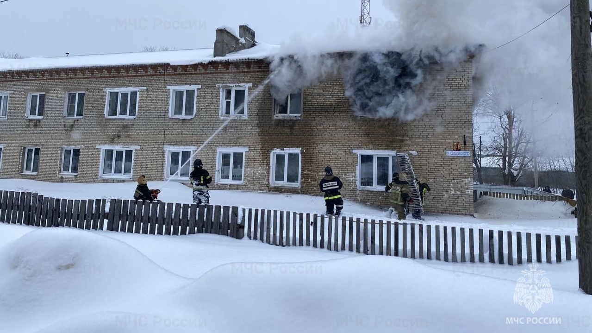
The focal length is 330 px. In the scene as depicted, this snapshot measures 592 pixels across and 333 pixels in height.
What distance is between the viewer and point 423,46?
11.4 meters

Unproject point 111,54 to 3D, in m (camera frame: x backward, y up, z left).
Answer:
(-20.02, 6.72, 11.13)

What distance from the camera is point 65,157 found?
1584 centimetres

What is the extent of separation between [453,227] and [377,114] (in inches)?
284

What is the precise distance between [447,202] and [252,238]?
7741 mm

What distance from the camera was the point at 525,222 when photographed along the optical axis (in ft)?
34.2

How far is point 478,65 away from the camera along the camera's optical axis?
1185 cm

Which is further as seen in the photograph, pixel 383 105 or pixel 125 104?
pixel 125 104

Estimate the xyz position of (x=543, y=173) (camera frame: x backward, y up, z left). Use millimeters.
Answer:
(-42375, -886, -31601)

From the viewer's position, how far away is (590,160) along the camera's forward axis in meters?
3.88

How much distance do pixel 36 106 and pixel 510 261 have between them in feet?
66.3

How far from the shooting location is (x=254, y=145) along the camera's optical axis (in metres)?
13.6

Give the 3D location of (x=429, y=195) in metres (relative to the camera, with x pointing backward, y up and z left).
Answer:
(-11.79, -1.04, -4.73)

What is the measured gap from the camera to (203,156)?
1405cm

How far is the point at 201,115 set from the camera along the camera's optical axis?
1427cm

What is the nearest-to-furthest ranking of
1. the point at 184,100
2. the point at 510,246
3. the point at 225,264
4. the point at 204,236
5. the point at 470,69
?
the point at 225,264, the point at 510,246, the point at 204,236, the point at 470,69, the point at 184,100

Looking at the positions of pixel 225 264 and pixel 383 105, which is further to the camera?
pixel 383 105

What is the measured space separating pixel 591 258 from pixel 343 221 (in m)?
3.59

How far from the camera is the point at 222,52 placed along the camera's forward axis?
1498cm

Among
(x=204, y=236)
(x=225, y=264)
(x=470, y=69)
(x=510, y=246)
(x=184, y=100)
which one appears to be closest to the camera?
(x=225, y=264)

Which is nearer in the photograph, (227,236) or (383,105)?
(227,236)

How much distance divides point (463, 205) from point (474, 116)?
14.6 metres

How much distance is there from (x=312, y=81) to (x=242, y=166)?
447 cm
